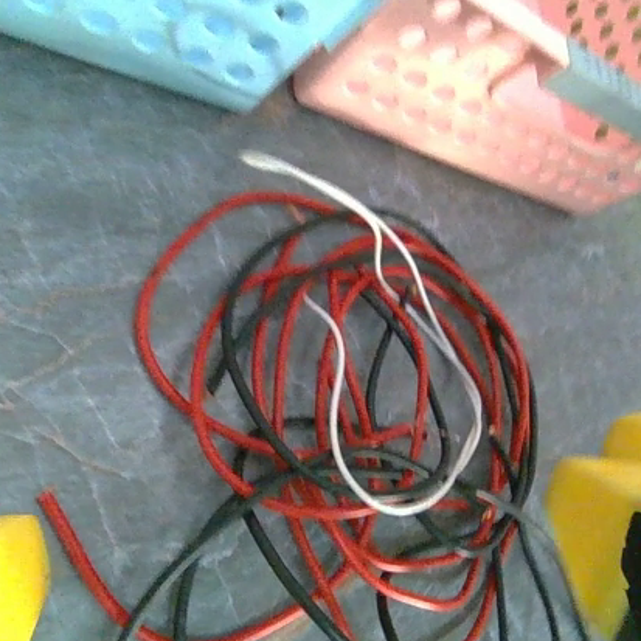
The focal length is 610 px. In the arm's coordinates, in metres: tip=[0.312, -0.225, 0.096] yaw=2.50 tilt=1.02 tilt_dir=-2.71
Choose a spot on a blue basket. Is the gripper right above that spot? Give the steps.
Blue basket: at (211, 22)
Where the gripper would land: (134, 554)
Offset right in the picture ≈ -0.010 m (measured in the arm's xy plane; from this camera angle, the point appears right of the landing spot)
Offset up in the picture ≈ 0.140 m
Picture right, in the arm's axes = (cos(yaw), sin(yaw)) = (cos(2.50), sin(2.50)) = (-0.801, 0.598)
Picture up, in the arm's axes = (-sin(yaw), cos(yaw)) = (-0.598, -0.801)
Move = offset right × picture right + offset up × picture up = -0.010 × (-0.801, 0.598) + 0.140 × (-0.598, -0.801) = (-0.076, -0.118) m
Target = tip + move = (0.312, -0.225) + (-0.076, -0.118) = (0.236, -0.343) m
Length of the move = √((-0.076)² + (-0.118)²) = 0.140 m
Lined up (within 0.02 m)? 0.140 ≥ 0.02, so no
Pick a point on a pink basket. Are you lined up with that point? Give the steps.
Pink basket: at (483, 72)
Where the gripper would land: (134, 554)
Offset right in the picture ≈ 0.085 m
Offset up in the picture ≈ 0.160 m
Picture right, in the arm's axes = (cos(yaw), sin(yaw)) = (cos(2.50), sin(2.50)) = (-0.801, 0.598)
Picture up, in the arm's axes = (-sin(yaw), cos(yaw)) = (-0.598, -0.801)
Move = offset right × picture right + offset up × picture up = 0.085 × (-0.801, 0.598) + 0.160 × (-0.598, -0.801) = (-0.164, -0.077) m
Target = tip + move = (0.312, -0.225) + (-0.164, -0.077) = (0.148, -0.302) m
Length of the move = √((-0.164)² + (-0.077)²) = 0.181 m
Lined up (within 0.02 m)? 0.181 ≥ 0.02, so no
